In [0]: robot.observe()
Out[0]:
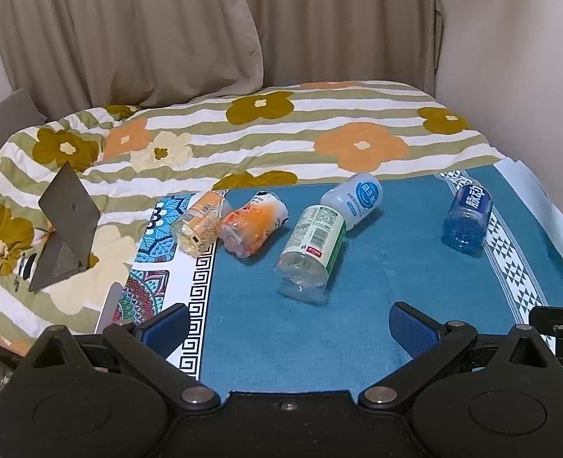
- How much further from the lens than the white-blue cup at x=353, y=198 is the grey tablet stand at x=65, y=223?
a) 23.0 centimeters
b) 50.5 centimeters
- a)
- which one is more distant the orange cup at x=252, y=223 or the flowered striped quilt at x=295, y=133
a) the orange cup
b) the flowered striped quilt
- b)
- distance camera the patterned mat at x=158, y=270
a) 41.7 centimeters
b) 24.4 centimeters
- a)
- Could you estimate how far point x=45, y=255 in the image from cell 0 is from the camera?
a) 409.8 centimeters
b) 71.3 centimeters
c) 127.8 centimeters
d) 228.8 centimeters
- b)
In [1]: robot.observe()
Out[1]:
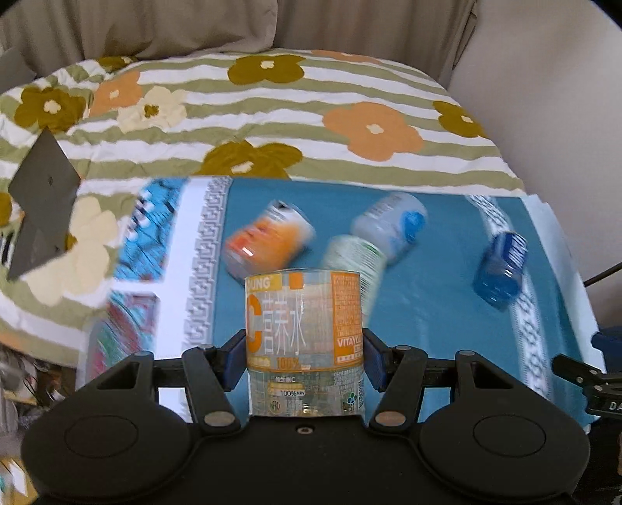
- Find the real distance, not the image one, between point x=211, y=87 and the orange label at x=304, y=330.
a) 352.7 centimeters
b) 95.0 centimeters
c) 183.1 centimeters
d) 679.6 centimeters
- b)
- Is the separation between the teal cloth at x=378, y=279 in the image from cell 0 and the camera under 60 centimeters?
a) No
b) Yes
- b)
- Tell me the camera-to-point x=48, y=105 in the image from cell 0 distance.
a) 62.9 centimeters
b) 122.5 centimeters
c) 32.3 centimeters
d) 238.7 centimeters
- b)
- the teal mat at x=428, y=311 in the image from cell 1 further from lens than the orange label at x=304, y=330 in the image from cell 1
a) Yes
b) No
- a)
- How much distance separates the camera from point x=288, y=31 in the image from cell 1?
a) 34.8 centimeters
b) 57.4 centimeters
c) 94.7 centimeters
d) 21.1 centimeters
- c)
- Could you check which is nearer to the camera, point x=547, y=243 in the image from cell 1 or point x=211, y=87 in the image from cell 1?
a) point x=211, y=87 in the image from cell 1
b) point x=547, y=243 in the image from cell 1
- b)
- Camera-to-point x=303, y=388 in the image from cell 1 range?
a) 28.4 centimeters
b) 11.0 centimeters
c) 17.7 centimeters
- b)
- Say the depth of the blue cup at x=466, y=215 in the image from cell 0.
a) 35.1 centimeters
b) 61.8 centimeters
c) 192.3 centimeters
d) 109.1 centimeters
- a)
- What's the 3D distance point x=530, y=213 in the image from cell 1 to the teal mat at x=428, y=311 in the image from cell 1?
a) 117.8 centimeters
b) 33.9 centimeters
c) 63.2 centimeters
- b)
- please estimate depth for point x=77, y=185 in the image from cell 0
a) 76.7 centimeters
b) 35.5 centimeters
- a)
